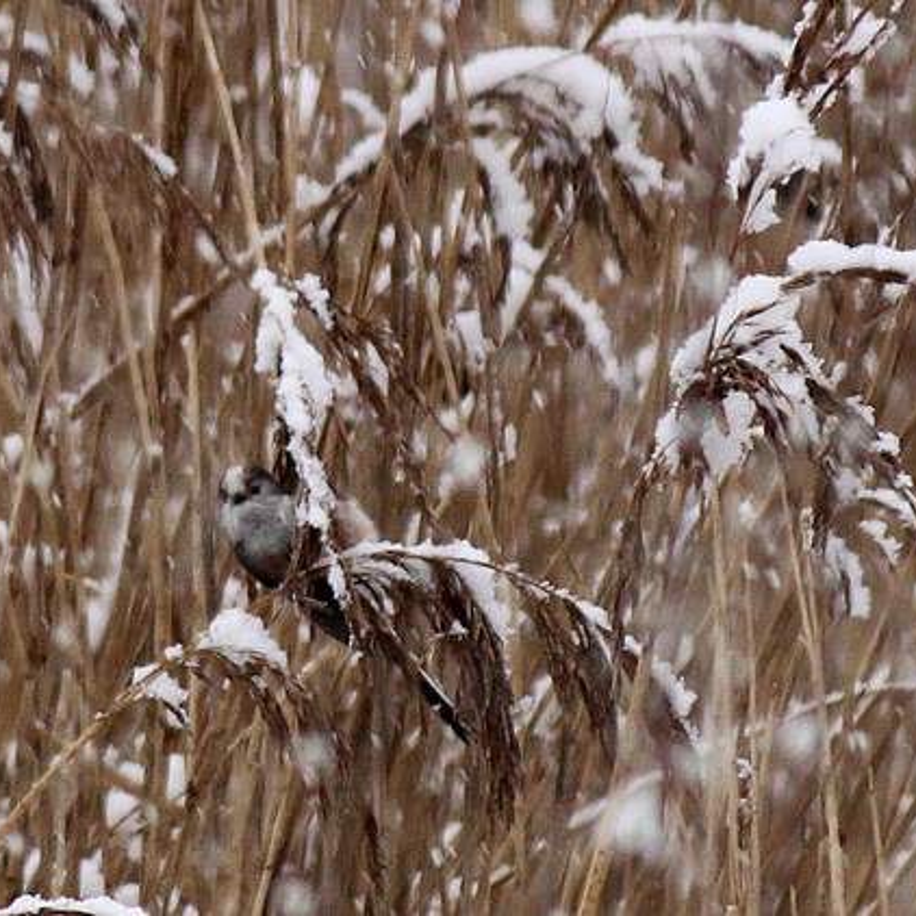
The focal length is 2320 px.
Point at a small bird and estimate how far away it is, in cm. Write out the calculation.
Position in the image: (276, 545)
Opposite edges: (224, 474), (467, 741)
Span in the image = sqrt((467 - 224)^2 + (741 - 474)^2) = 361 px
Actual span: about 13.0 cm
Distance from the camera = focal length * actual span / span in the image = 2320 * 13.0 / 361 = 83.5 cm
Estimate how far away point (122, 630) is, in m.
0.82
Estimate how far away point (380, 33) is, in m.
0.92
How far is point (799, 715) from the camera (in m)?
0.86
